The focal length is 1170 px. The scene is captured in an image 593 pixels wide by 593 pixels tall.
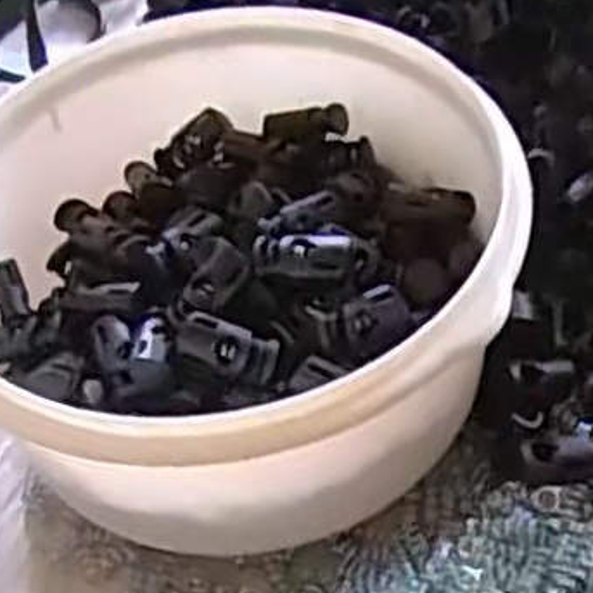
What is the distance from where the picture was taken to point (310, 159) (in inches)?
14.69

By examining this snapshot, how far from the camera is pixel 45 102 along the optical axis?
36.2 centimetres

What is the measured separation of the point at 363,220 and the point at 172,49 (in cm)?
8.3

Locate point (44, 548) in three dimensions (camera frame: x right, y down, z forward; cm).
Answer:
(-7.4, 7.4, 33.8)

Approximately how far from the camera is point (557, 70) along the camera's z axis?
0.372 meters

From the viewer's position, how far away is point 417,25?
1.343 feet

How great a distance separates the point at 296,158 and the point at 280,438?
0.416 ft

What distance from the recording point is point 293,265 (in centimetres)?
32.1

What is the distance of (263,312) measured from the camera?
322 mm

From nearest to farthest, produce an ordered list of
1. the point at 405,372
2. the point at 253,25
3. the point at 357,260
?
the point at 405,372, the point at 357,260, the point at 253,25

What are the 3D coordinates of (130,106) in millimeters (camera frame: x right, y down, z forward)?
(-53, -60, 380)

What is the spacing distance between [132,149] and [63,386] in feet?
0.353

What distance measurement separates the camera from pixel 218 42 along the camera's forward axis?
374 mm

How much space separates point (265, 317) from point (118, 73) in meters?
0.102

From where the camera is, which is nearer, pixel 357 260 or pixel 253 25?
pixel 357 260

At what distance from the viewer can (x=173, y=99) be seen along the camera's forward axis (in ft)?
1.261

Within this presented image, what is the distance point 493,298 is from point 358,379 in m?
0.040

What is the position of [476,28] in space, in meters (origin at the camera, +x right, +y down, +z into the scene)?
(0.057, -0.084, 0.381)

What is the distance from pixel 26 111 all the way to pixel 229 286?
8.8cm

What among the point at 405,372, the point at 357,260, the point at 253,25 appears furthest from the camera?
the point at 253,25

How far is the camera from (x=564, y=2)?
1.221ft

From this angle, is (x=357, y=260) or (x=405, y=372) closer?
(x=405, y=372)
